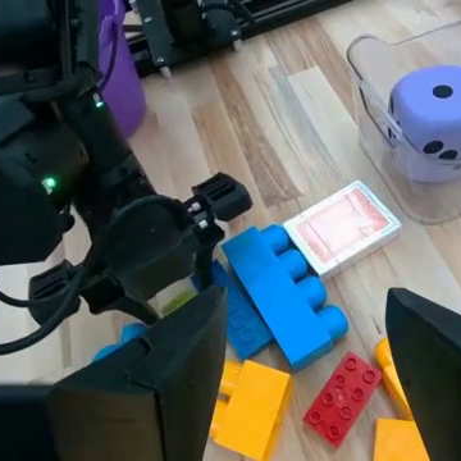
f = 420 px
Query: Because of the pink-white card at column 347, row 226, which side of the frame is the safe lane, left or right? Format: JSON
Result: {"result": "left"}
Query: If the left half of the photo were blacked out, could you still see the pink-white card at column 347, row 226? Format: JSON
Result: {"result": "yes"}
